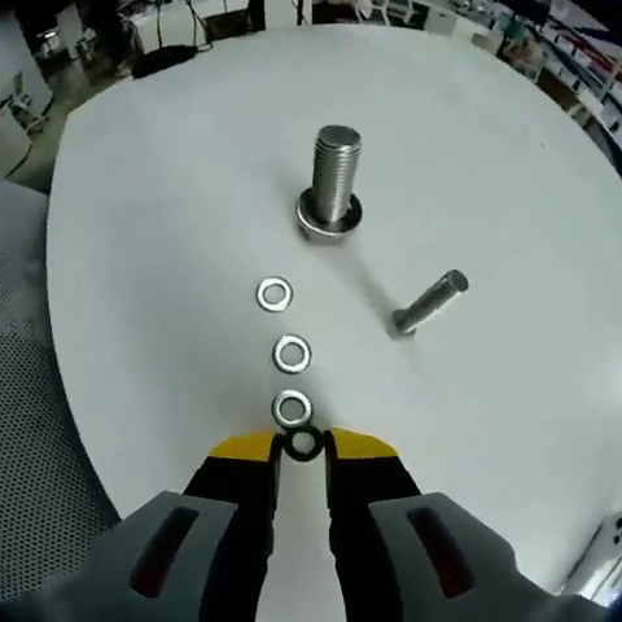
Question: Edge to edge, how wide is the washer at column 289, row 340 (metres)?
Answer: 0.018 metres

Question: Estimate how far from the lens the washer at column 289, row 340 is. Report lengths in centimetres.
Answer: 13.8 centimetres

